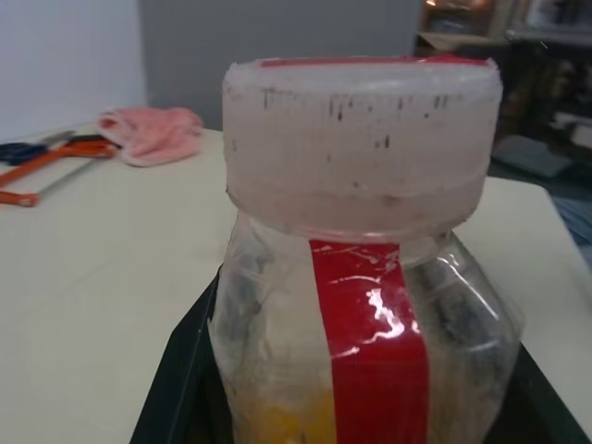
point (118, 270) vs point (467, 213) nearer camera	point (467, 213)
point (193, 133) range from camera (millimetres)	674
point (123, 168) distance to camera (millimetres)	509
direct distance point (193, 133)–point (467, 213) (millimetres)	665
